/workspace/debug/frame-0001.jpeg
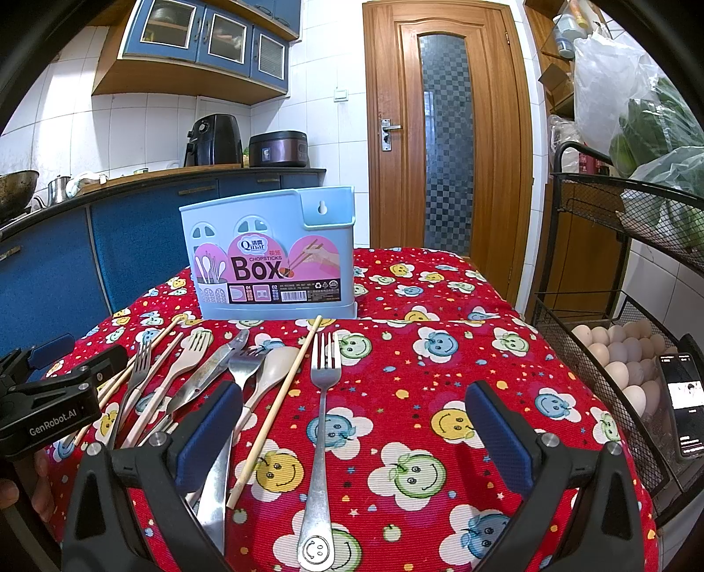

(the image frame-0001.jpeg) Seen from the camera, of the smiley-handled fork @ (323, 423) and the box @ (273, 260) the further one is the box.
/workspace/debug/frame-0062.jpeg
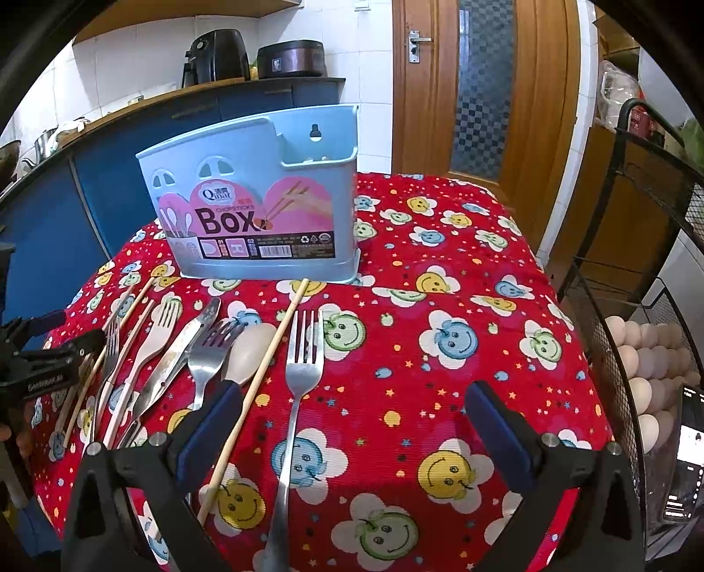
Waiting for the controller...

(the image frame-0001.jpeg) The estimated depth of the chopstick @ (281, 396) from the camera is 17 cm.
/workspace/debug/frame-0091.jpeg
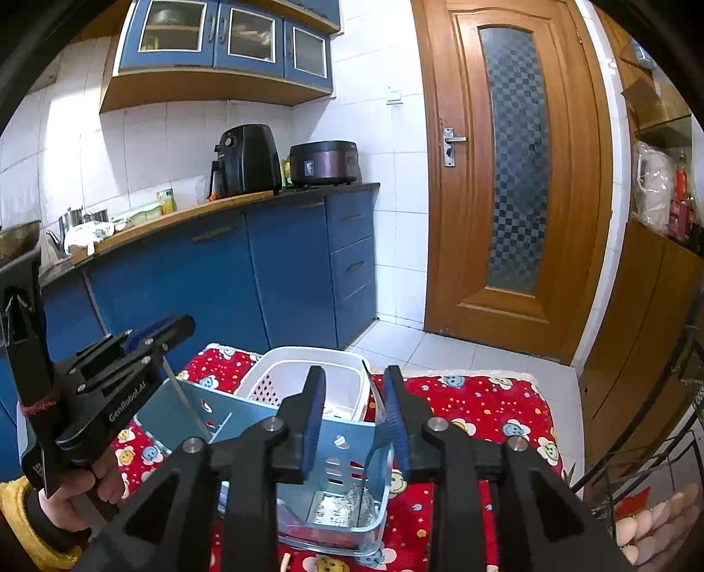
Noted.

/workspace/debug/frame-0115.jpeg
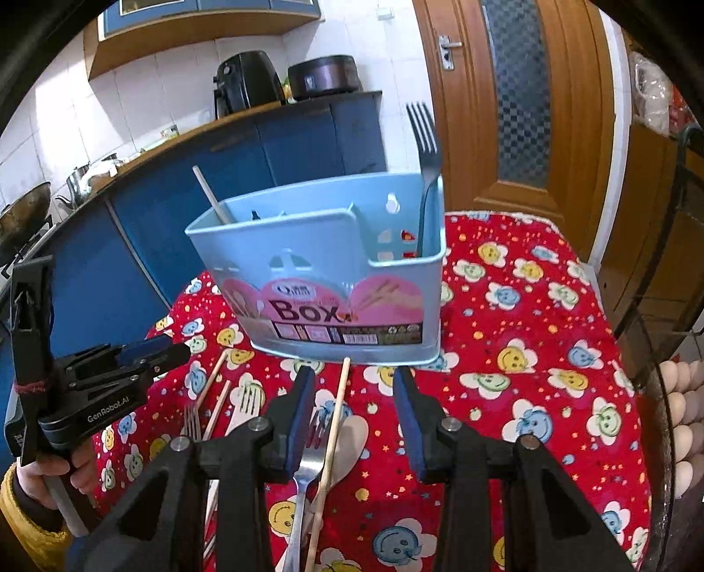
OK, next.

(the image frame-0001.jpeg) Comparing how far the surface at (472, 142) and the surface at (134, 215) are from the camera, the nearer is the surface at (134, 215).
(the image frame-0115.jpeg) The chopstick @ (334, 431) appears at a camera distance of 17 cm.
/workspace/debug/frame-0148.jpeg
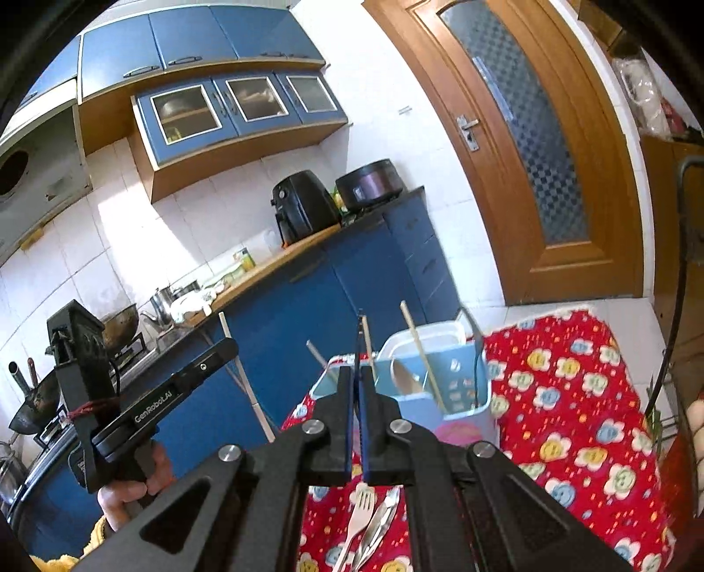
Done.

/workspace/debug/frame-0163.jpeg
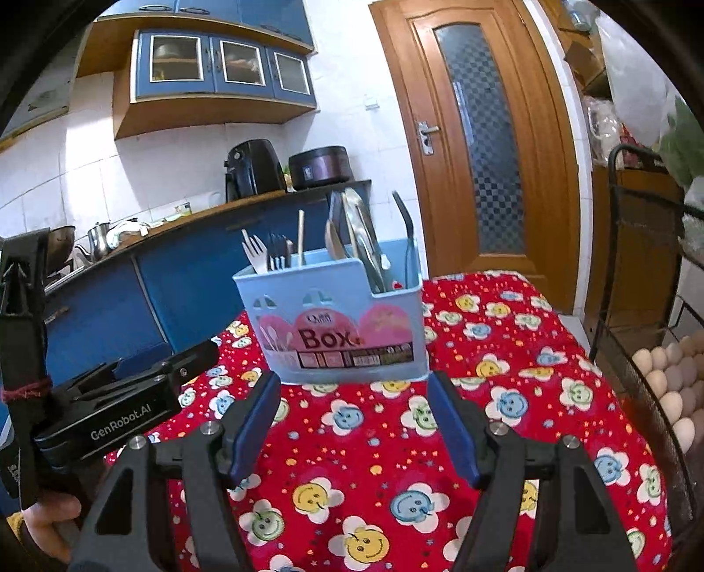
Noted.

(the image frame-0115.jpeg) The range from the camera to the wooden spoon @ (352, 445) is 17 cm.
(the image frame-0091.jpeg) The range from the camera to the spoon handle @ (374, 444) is 15 cm.
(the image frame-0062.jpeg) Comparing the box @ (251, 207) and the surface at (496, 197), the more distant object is the surface at (496, 197).
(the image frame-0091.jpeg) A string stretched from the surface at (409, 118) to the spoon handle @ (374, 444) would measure 131 cm.
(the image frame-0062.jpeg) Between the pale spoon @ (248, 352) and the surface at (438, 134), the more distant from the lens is the surface at (438, 134).
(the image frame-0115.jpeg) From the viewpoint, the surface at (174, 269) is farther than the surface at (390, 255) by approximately 34 cm.
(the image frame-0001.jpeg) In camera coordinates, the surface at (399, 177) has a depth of 127 cm.
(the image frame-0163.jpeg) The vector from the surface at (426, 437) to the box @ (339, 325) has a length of 13 cm.
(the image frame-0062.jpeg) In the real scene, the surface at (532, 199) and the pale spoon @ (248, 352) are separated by 140 cm, point to point.
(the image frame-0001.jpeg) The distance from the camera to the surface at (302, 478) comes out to 12 cm.
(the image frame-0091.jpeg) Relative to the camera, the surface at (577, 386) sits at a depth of 93 cm.
